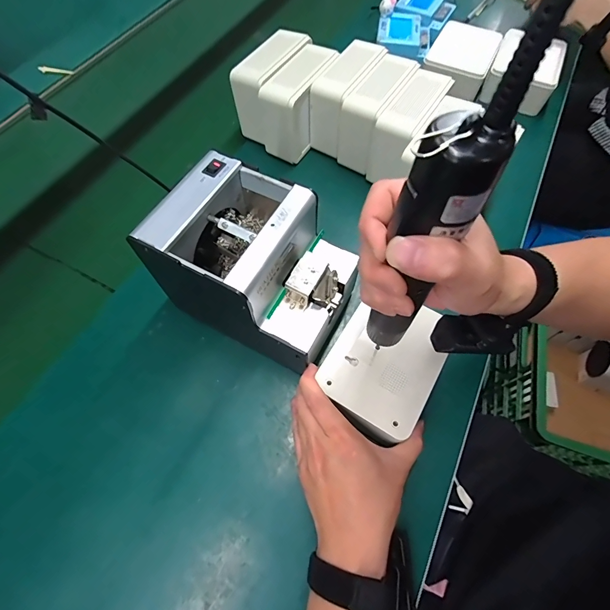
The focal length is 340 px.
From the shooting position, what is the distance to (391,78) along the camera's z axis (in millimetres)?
473

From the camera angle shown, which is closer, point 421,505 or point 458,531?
point 421,505

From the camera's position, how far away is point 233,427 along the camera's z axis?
1.220 ft

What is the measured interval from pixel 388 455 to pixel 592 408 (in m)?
0.912

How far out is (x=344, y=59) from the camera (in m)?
0.477

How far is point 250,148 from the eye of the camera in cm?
55.7

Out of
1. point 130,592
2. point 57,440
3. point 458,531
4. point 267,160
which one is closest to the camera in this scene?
point 130,592

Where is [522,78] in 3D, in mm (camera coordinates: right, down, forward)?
(80, -84, 127)

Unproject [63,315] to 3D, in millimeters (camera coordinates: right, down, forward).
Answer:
(-308, 14, 439)

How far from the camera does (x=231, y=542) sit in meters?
0.322

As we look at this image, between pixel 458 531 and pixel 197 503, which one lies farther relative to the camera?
pixel 458 531

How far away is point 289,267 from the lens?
359mm

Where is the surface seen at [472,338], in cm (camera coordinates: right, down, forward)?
(14.2, 2.8, 29.1)

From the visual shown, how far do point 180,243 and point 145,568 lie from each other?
0.296m

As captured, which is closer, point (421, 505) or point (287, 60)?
point (421, 505)

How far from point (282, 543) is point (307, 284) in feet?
0.796

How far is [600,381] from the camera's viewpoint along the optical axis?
0.916 metres

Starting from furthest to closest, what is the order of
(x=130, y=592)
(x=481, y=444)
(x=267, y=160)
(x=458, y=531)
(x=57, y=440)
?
1. (x=267, y=160)
2. (x=481, y=444)
3. (x=458, y=531)
4. (x=57, y=440)
5. (x=130, y=592)

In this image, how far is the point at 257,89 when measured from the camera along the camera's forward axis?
0.463 meters

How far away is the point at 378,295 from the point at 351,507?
6.75 inches

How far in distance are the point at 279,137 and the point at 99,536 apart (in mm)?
515

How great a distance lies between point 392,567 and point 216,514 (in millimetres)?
167

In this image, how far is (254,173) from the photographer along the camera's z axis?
33.7 centimetres
